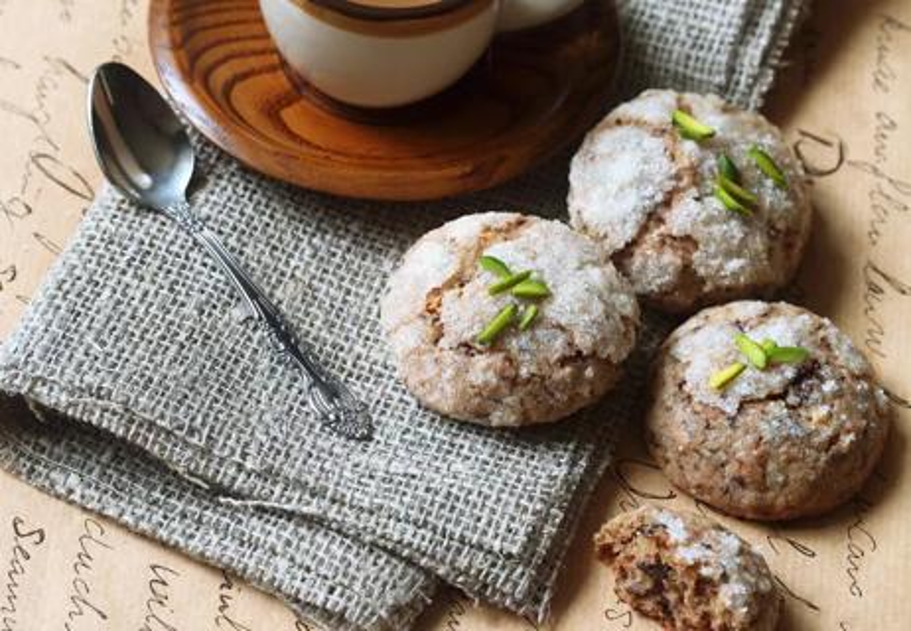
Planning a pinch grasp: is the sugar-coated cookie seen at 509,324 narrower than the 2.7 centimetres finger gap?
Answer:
No.
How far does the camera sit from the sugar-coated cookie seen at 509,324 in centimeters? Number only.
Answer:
47
